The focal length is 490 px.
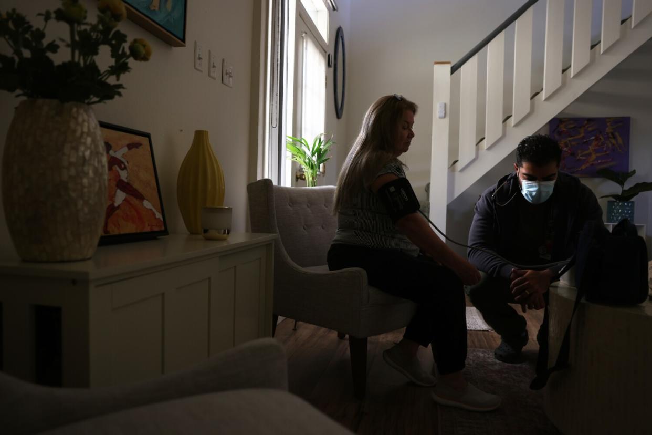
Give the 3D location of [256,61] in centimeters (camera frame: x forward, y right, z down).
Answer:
(232, -33, -73)

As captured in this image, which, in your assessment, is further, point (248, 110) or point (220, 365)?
point (248, 110)

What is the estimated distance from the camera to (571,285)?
4.95ft

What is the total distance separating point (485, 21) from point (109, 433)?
5253 millimetres

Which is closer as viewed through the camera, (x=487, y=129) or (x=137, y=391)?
(x=137, y=391)

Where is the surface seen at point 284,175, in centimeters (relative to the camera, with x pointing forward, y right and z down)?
(303, -26, -26)

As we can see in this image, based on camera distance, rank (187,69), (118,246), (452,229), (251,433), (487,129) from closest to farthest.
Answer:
1. (251,433)
2. (118,246)
3. (187,69)
4. (487,129)
5. (452,229)

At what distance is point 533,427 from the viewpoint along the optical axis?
154cm

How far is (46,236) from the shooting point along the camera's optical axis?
82 cm

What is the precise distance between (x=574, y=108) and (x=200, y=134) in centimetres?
411

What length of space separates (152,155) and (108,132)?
212mm

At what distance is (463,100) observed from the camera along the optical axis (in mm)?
3801

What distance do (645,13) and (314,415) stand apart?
4.16 metres

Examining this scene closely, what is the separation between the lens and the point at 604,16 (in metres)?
3.59

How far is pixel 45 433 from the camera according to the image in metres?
0.46

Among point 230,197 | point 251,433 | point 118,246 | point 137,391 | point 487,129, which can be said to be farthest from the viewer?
point 487,129

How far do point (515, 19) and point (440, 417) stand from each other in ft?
10.3

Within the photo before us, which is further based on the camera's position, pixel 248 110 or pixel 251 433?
pixel 248 110

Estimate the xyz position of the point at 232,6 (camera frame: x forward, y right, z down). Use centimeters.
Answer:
(208, -39, -89)

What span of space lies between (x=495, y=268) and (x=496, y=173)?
9.64 ft

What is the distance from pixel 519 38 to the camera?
3.69 m

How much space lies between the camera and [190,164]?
1570mm

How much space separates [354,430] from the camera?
1.50m
